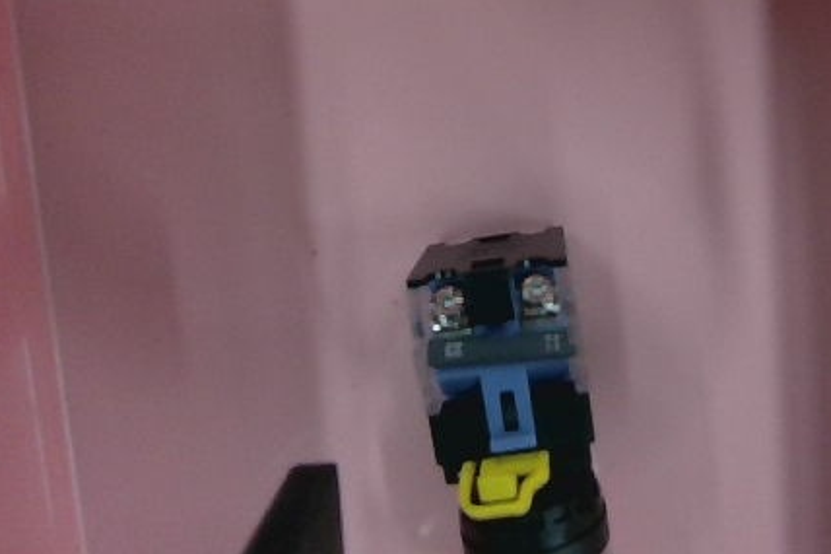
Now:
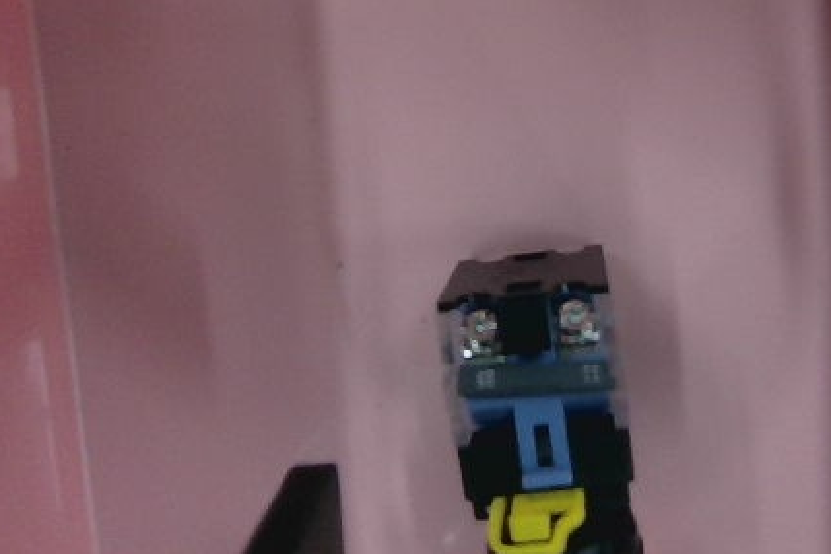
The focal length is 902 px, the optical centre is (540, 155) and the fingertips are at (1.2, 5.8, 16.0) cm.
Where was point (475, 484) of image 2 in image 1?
[445, 450]
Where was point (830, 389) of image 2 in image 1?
[776, 359]
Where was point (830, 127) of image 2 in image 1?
[772, 115]
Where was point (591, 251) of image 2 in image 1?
[551, 232]
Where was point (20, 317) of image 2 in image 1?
[6, 320]
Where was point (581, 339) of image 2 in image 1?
[543, 310]
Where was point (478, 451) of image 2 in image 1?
[448, 419]
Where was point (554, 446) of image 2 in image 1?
[519, 411]
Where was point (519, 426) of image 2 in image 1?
[486, 394]
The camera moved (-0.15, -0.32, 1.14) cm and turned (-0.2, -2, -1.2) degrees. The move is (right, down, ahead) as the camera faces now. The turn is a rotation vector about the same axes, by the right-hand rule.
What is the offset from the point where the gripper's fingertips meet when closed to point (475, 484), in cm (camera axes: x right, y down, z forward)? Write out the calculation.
Match in image 1: (445, 450)
Lens distortion: small
With the camera's turn undone = (445, 450) rotated by (0.2, 2, 1.2) degrees = (471, 444)
Parallax in y = 444 - 484 = -40 px
Pixels from centre = 444 - 155 = 289 px
Depth = (focal length · move down - pixels from centre · move ahead) / parallax = (902 · (-0.32) - 289 · 1.14) / (-40) = (-288.64 - 329.46) / (-40) = -618.1 / (-40) = 15.5 cm
Right of the camera = (x - centre x) · depth / focal length = (475 - 540) · 15.5 / 902 = -1.1 cm
Down from the camera = (y - centre y) · depth / focal length = (484 - 155) · 15.5 / 902 = 5.7 cm
Offset = (right, down, depth) - fingertips = (-1.1, 5.7, 15.5) - (1.2, 5.8, 16.0) = (-2.3, -0.1, -0.5) cm
If I closed now, would that point be between the fingertips? maybe
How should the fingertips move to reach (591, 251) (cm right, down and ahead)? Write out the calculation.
Match in image 1: (551, 232)
Lens distortion: small
With the camera's turn undone = (551, 232) rotated by (0.2, 2, 1.2) degrees = (581, 229)
Parallax in y = 229 - 251 = -22 px
Pixels from centre = 229 - 155 = 74 px
Depth = (focal length · move down - pixels from centre · move ahead) / parallax = (902 · (-0.32) - 74 · 1.14) / (-22) = (-288.64 - 84.36) / (-22) = -373 / (-22) = 17.0 cm
Right of the camera = (x - centre x) · depth / focal length = (591 - 540) · 17.0 / 902 = 1.0 cm
Down from the camera = (y - centre y) · depth / focal length = (251 - 155) · 17.0 / 902 = 1.8 cm
Offset = (right, down, depth) - fingertips = (1.0, 1.8, 17.0) - (1.2, 5.8, 16.0) = (-0.2, -4.0, 1.0) cm
If I closed now, would that point be between the fingertips? no
